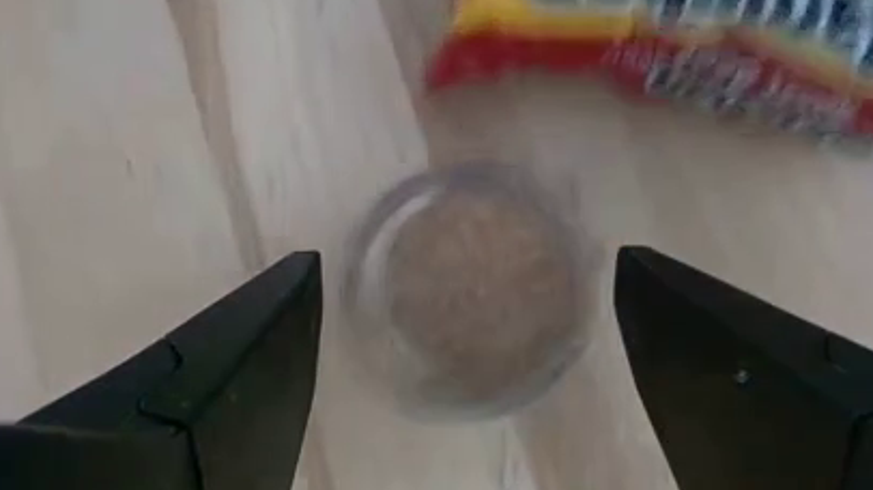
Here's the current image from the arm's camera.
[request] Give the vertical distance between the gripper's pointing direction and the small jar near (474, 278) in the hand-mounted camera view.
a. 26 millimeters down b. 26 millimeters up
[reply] a.
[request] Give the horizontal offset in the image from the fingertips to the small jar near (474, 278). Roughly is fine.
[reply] 7 millimeters to the right
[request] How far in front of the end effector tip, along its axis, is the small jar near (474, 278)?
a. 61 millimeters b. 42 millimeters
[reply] b.
